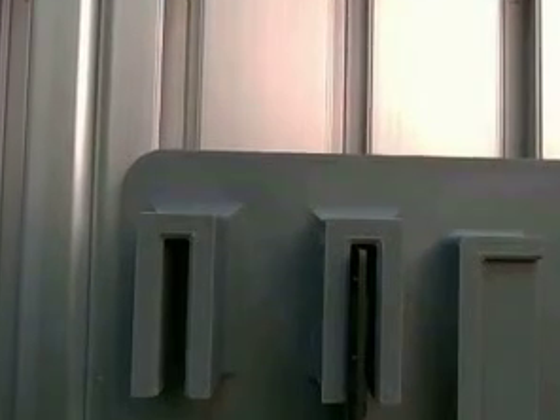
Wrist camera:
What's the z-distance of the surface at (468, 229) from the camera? 16.7 cm.
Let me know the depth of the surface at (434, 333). 16.6 cm.
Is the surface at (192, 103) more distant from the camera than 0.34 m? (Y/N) N.
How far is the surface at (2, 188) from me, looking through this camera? 17.5 cm.
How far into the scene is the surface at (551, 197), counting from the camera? 16.7 cm.
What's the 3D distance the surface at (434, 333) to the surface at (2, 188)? 10.4 cm.
